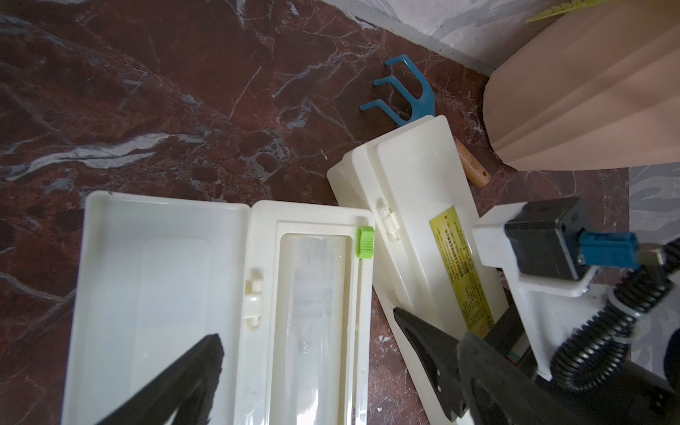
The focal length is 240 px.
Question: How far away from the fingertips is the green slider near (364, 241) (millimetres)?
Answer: 84

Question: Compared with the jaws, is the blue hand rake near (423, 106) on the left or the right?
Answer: right

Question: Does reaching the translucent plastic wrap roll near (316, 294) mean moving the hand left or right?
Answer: left

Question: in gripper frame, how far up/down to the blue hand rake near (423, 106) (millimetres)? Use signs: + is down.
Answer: -64

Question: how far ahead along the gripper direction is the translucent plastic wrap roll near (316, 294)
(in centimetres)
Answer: 6.6

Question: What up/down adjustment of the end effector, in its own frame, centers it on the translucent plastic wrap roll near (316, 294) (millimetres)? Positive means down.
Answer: 40

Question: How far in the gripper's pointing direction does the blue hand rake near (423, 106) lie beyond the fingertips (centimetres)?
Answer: 24.2

